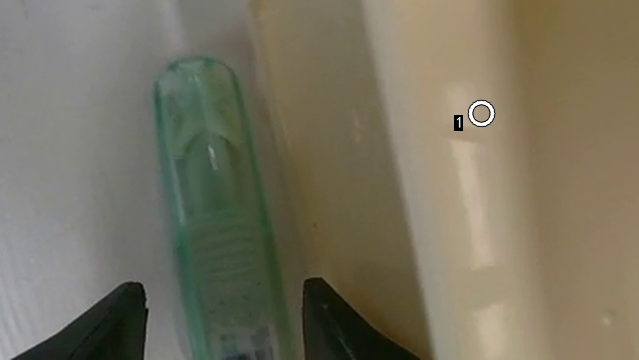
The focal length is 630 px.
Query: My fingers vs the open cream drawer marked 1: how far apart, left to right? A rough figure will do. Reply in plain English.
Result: From here, 7 cm right.
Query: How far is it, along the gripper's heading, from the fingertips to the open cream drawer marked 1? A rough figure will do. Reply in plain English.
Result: 5 cm along the approach axis.
